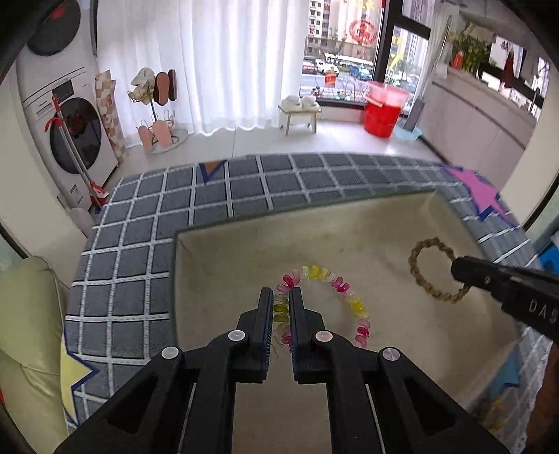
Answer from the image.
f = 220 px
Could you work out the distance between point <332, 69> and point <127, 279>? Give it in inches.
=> Around 76.6 in.
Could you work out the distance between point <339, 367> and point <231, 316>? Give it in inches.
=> Around 4.2 in.
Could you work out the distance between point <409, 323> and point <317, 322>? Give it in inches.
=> Around 4.4 in.
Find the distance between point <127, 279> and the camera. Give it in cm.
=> It's about 16.5 cm away.
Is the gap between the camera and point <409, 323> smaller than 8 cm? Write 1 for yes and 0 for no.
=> 0
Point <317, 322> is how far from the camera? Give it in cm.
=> It's 8.8 cm away.
